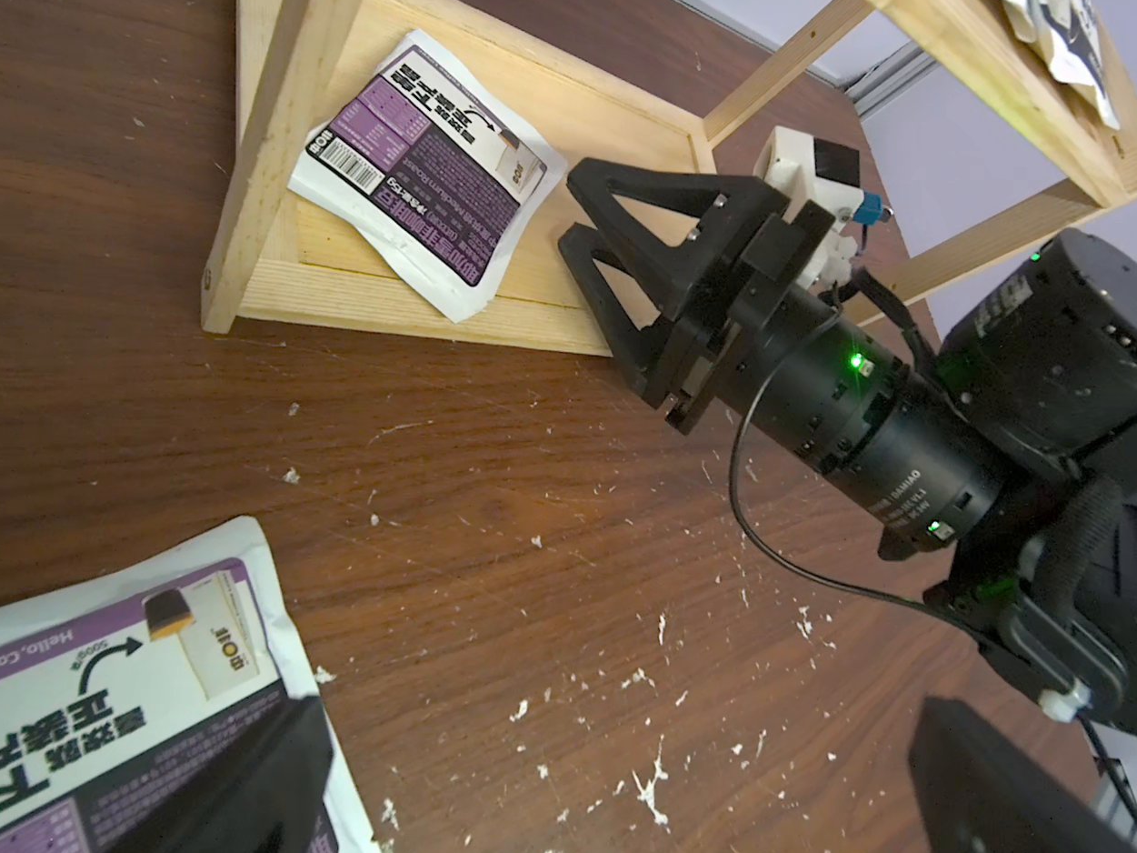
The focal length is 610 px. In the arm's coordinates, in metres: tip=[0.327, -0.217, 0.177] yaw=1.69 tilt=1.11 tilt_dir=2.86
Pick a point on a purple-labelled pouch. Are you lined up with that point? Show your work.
Purple-labelled pouch: at (418, 167)
Where the gripper would land if it went straight down: (312, 703)
Gap right in the image ≈ -0.010 m, after correcting for the viewing angle (in raw pixels, the point is right of the landing spot)
Gap up in the image ≈ 0.184 m
Image right, in the arm's axes = (cos(yaw), sin(yaw)) = (cos(1.69), sin(1.69)) = (-0.119, 0.993)
Image up, in the arm's axes = (-sin(yaw), cos(yaw)) = (-0.993, -0.119)
Move = gap right × image right + gap up × image up = -0.010 × (-0.119, 0.993) + 0.184 × (-0.993, -0.119) = (-0.182, -0.032) m
New position = tip + move = (0.327, -0.217) + (-0.182, -0.032) = (0.145, -0.249) m
Distance to move = √((-0.182)² + (-0.032)²) = 0.185 m
Lined up (within 0.02 m)? 0.185 ≥ 0.02, so no
